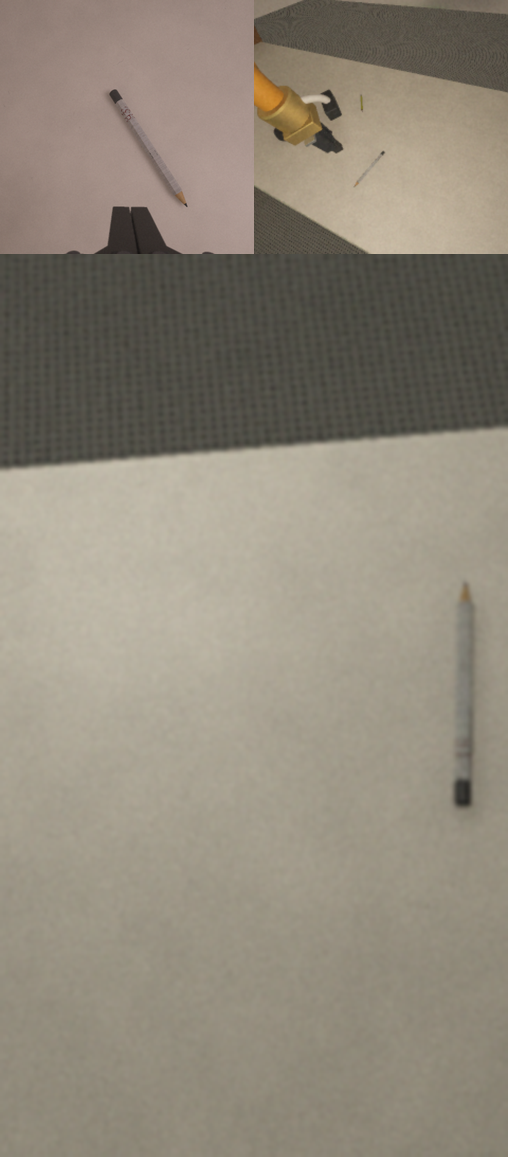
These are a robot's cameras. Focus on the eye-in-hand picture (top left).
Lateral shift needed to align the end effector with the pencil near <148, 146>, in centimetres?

right by 2.7

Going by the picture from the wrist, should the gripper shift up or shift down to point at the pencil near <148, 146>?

up

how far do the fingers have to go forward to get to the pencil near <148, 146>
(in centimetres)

11.3

